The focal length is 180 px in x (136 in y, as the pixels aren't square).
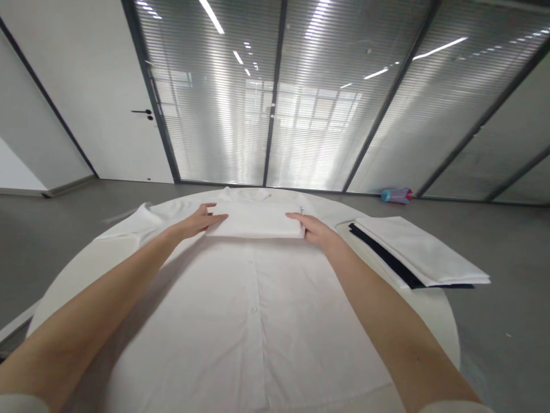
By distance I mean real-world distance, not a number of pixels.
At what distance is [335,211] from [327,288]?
35.3 cm

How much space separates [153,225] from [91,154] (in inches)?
96.59

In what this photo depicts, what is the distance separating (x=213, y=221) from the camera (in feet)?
1.41

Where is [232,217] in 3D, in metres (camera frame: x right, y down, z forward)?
(-0.105, 0.036, 0.449)

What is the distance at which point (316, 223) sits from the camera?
41.1cm

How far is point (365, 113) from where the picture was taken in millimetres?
4577

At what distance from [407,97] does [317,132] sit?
415.4cm

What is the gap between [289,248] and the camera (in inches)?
18.27

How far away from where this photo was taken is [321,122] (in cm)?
617.4

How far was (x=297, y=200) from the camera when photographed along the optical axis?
0.68m

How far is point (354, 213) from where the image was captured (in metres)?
0.64

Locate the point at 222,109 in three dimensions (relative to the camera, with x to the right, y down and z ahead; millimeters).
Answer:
(-921, -2249, 3194)

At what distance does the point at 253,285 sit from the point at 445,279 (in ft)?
1.13

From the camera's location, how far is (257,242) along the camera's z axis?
0.47 meters

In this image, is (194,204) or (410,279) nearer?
(410,279)

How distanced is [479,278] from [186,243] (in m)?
0.61

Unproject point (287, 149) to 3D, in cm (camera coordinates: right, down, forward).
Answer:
(42.4, -251.3, 610.4)

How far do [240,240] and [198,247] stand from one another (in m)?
0.10

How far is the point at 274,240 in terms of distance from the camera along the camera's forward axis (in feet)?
1.61
